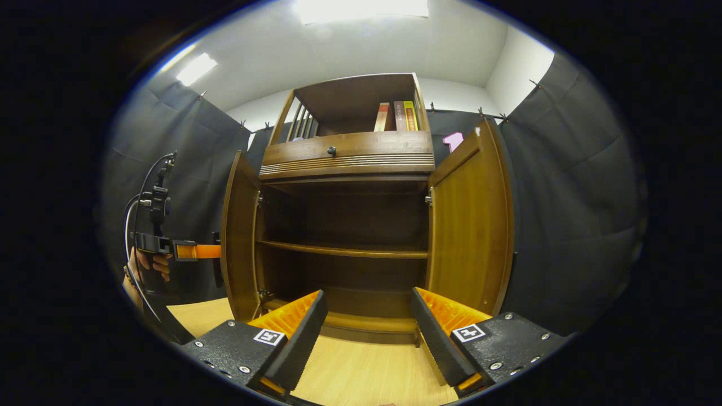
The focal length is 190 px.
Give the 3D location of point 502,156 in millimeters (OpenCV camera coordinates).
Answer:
(158, -65, 150)

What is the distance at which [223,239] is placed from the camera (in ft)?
0.94

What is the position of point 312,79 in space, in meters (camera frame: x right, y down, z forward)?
(-0.669, -1.945, 1.762)

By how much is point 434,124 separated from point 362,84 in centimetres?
56.5

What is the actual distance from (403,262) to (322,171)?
1.795ft

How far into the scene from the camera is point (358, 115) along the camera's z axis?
0.91 meters

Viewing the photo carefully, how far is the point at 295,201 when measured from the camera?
771 mm

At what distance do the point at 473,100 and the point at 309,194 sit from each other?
7.153 feet

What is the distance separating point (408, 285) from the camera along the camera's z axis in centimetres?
71.4

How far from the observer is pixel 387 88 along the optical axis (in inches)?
26.31

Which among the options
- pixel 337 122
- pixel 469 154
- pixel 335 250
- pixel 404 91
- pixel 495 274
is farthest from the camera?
pixel 337 122

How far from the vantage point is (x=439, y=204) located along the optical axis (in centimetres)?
37.3

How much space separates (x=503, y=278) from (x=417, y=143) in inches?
17.06

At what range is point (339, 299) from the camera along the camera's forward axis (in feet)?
2.11

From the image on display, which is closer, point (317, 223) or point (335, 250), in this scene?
point (335, 250)

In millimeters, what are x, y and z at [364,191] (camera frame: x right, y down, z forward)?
(6, -74, 724)

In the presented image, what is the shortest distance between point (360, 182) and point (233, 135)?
1.35 meters

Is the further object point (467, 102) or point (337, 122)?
point (467, 102)

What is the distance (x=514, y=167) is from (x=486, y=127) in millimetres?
1049

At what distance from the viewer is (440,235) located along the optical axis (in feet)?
1.16

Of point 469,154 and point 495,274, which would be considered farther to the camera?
point 469,154

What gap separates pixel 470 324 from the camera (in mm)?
70

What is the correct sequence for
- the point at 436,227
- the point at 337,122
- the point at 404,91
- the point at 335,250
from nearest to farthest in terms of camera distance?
1. the point at 436,227
2. the point at 335,250
3. the point at 404,91
4. the point at 337,122
